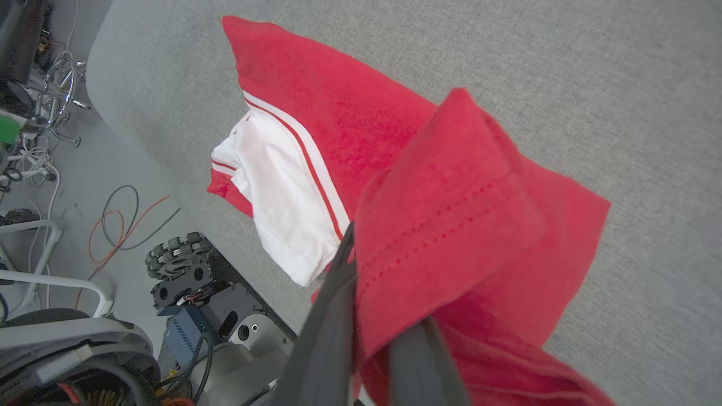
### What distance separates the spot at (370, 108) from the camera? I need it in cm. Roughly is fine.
20 cm

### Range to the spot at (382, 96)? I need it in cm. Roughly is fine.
20 cm

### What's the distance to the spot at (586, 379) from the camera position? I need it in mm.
149 mm

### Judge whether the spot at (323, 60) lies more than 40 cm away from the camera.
no

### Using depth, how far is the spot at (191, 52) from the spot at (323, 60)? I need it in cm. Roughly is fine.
20 cm

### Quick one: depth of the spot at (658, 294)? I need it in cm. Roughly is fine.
14 cm

